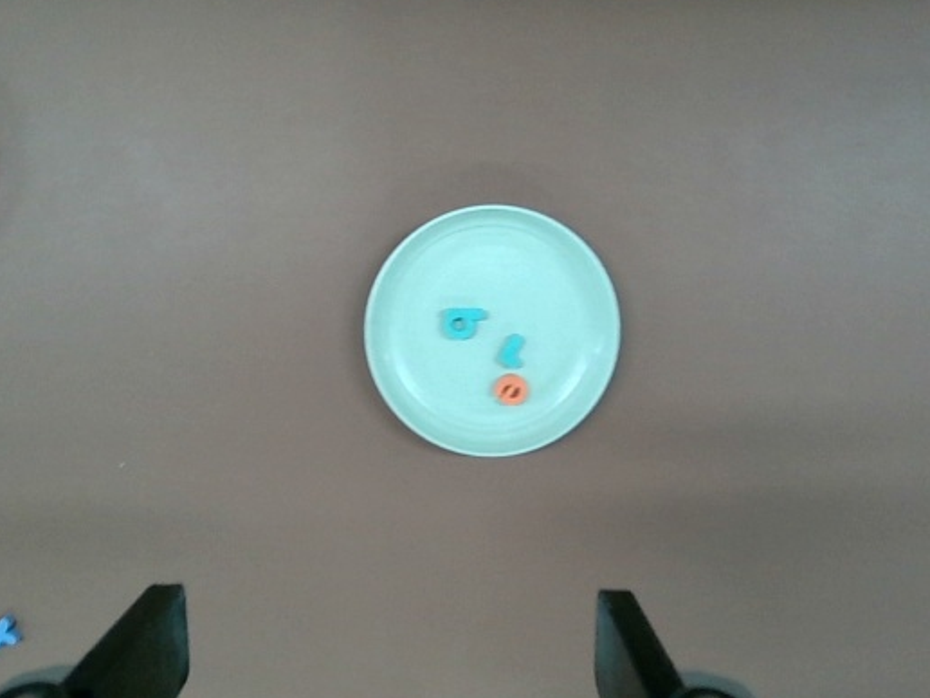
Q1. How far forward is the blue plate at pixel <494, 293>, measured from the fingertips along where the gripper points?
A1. 41.0 cm

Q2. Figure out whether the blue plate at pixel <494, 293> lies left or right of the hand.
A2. right

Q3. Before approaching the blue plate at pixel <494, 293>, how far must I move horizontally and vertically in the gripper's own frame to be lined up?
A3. right: 5.5 cm, up: 5.9 cm

